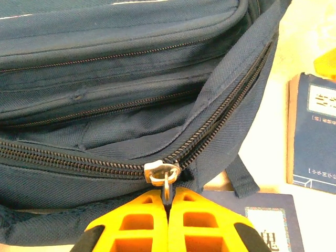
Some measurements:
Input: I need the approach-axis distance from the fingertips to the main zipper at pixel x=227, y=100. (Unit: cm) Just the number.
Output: 2.9
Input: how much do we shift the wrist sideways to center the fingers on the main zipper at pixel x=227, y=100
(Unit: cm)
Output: 3.0 to the right
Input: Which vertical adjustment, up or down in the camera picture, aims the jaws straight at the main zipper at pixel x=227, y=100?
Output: up
